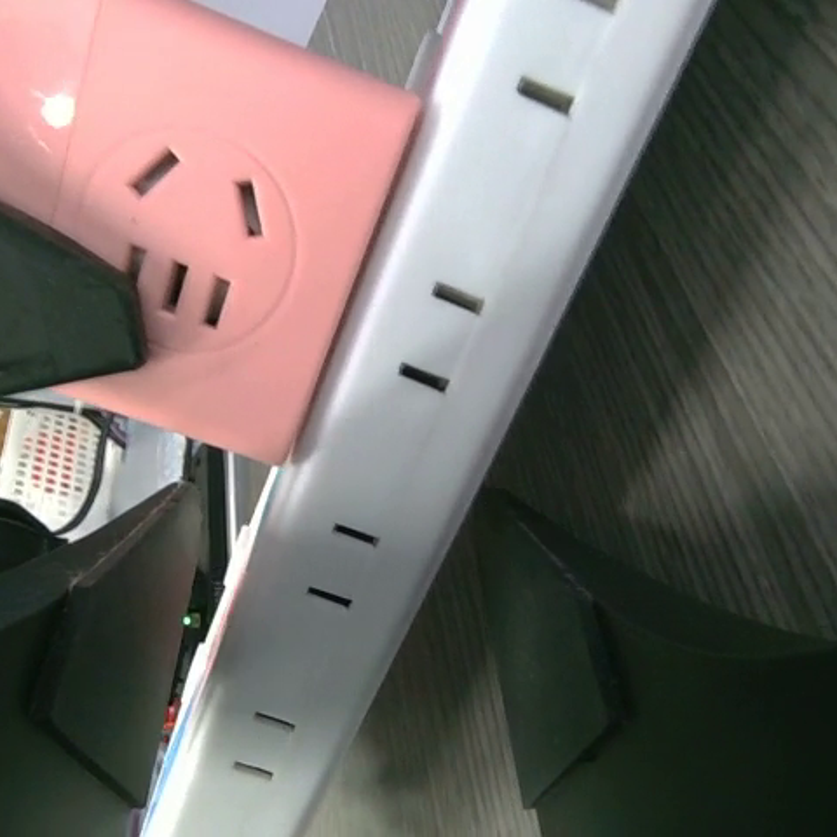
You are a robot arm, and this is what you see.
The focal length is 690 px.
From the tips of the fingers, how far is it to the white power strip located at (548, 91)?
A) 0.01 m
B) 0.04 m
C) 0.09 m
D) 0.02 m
C
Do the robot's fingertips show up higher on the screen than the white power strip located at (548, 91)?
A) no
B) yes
A
